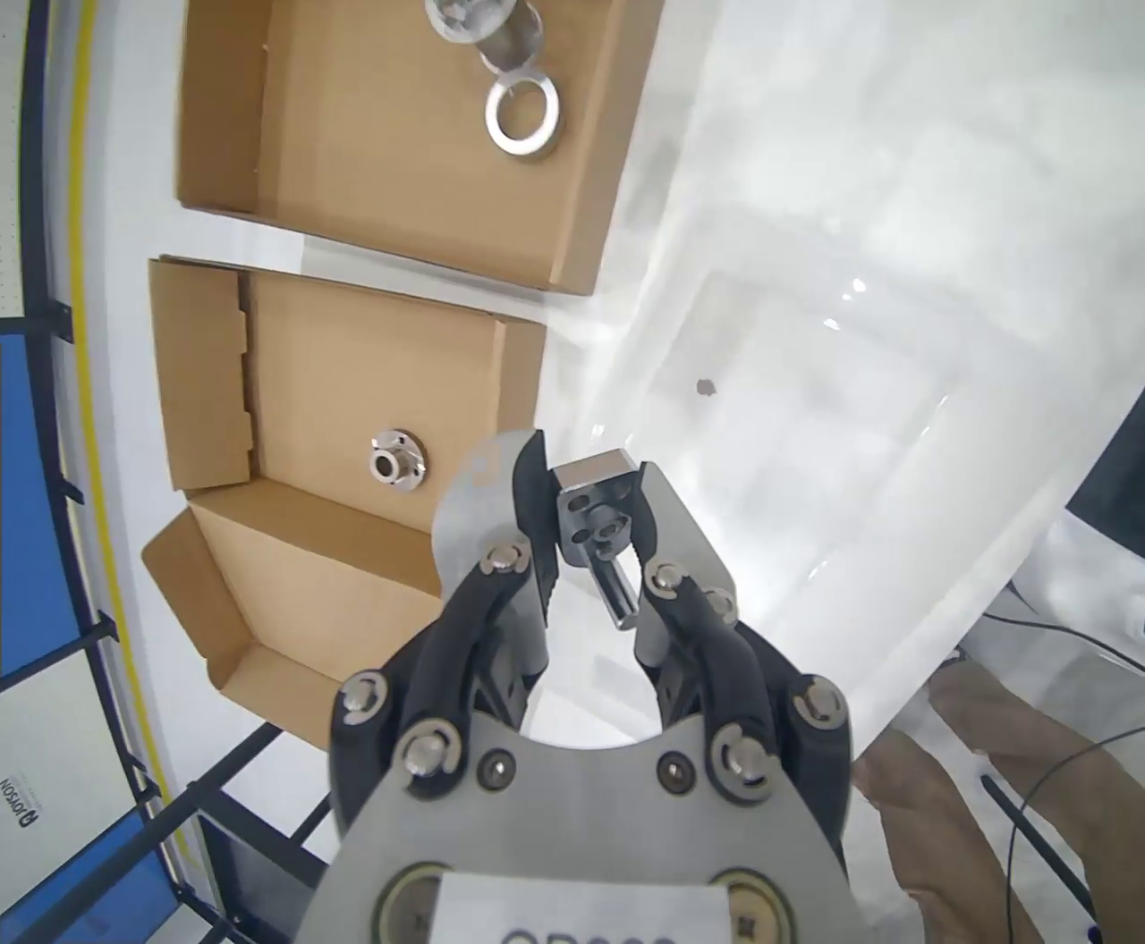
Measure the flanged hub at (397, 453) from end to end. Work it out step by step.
True size ≈ 5.1 cm
Edges: (397, 429), (397, 489)
Size in pixels = 489 - 429 = 60 px
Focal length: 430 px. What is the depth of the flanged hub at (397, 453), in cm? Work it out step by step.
Distance from the camera = focal length * true size / size in pixels = 430 * 5.1 / 60 = 36.5 cm
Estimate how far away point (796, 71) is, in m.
0.223
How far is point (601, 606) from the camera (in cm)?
35.6
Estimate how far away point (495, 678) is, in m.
0.085
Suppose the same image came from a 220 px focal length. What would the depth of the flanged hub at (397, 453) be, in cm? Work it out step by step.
Distance from the camera = focal length * true size / size in pixels = 220 * 5.1 / 60 = 18.7 cm
